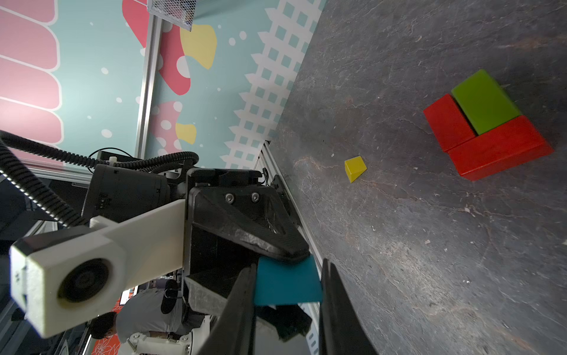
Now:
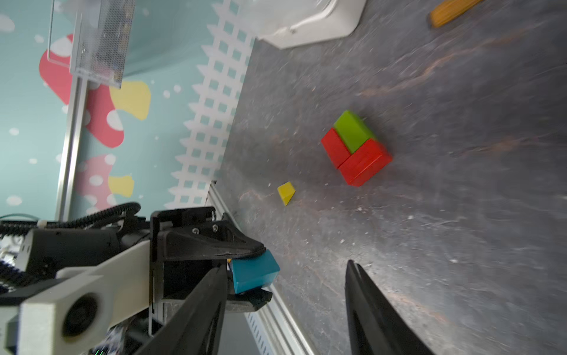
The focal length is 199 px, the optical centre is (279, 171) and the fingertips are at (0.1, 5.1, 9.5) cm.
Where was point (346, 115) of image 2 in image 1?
[480, 77]
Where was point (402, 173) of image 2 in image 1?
[564, 175]
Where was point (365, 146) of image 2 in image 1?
[507, 127]
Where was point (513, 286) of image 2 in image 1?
out of view
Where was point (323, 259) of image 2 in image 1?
[393, 253]
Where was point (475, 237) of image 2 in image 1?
out of view
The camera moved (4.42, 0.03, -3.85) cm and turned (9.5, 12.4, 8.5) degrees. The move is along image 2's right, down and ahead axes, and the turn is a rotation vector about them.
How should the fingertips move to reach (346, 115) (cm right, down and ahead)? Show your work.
Same point in image 1: (480, 77)
Lens distortion: small
Without the rotation = (480, 77) rotated by (-9.5, -12.4, -8.5) degrees = (389, 106)
Parallax in x = 389 - 346 = 43 px
Pixels from centre = 389 - 279 = 110 px
Depth = (focal length · move right - pixels from centre · move ahead) / parallax = (199 · 4.42 - 110 · (-3.85)) / 43 = (879.58 - (-423.5)) / 43 = 1303.08 / 43 = 30.3 cm
Right of the camera ≈ 10.3 cm
Down from the camera ≈ -8.0 cm
From the fingertips = (right, down, depth) - fingertips = (10.3, -8.0, 30.3) - (0.1, 5.1, 9.5) = (10.2, -13.1, 20.8) cm
Between the fingers? no
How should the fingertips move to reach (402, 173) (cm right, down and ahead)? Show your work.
Same point in image 1: (564, 175)
Lens distortion: small
Without the rotation = (564, 175) rotated by (-9.5, -12.4, -8.5) degrees = (463, 173)
Parallax in x = 463 - 402 = 61 px
Pixels from centre = 463 - 279 = 184 px
Depth = (focal length · move right - pixels from centre · move ahead) / parallax = (199 · 4.42 - 184 · (-3.85)) / 61 = (879.58 - (-708.4)) / 61 = 1587.98 / 61 = 26.0 cm
Right of the camera = (x - centre x) · depth / focal length = (402 - 279) · 26.0 / 199 = 16.1 cm
Down from the camera = (y - centre y) · depth / focal length = (173 - 171) · 26.0 / 199 = 0.3 cm
From the fingertips = (right, down, depth) - fingertips = (16.1, 0.3, 26.0) - (0.1, 5.1, 9.5) = (16.0, -4.8, 16.5) cm
Between the fingers? no
